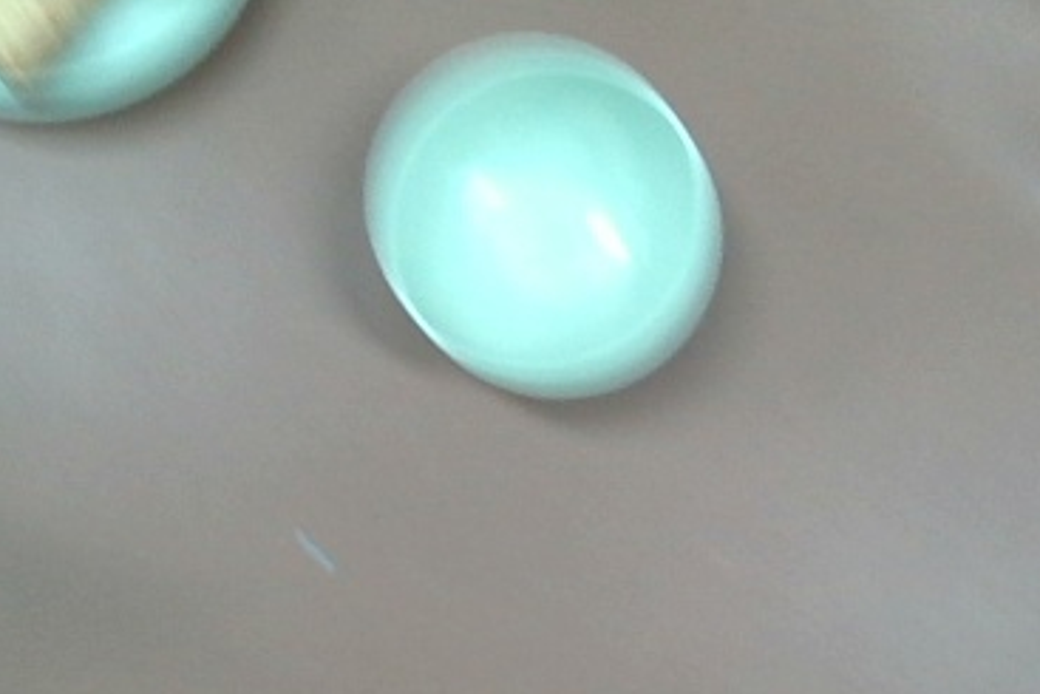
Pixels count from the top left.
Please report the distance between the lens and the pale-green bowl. about 0.480m
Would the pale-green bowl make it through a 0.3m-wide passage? yep
